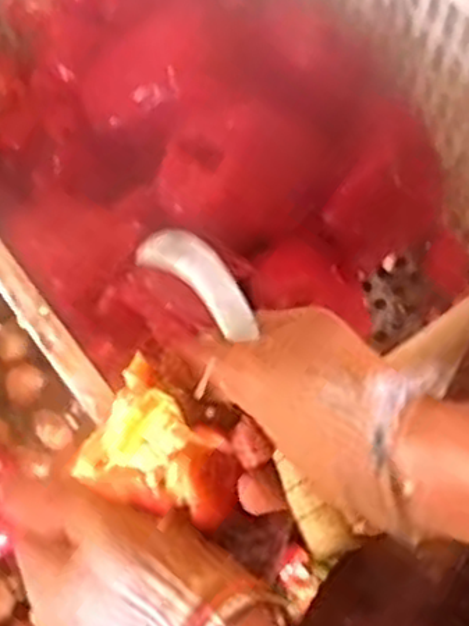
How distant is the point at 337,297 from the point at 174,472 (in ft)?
1.017

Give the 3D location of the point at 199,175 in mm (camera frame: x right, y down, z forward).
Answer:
(-25, -99, 662)

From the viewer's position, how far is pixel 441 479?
359mm

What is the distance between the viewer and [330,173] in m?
0.673

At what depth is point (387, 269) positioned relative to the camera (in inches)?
31.50

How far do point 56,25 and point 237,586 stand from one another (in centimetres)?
53.8

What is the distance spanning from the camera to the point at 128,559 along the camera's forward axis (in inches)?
15.76

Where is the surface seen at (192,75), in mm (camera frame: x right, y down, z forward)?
(-32, -178, 685)

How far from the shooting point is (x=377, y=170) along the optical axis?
692 mm

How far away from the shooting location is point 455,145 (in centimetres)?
70.6

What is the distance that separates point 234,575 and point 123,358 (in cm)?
27.2

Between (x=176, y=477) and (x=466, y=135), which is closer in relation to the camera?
(x=176, y=477)

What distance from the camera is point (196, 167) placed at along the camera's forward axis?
66.5 cm

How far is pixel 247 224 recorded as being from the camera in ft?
2.205

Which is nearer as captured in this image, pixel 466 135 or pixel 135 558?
pixel 135 558

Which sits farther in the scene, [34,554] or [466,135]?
[466,135]

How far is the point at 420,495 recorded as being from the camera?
0.365 meters

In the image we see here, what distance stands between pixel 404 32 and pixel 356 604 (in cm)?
42.4

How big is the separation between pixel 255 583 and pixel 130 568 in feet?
0.179

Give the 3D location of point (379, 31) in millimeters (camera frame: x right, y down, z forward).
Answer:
(108, -211, 692)

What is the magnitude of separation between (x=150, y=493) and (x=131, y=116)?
383mm
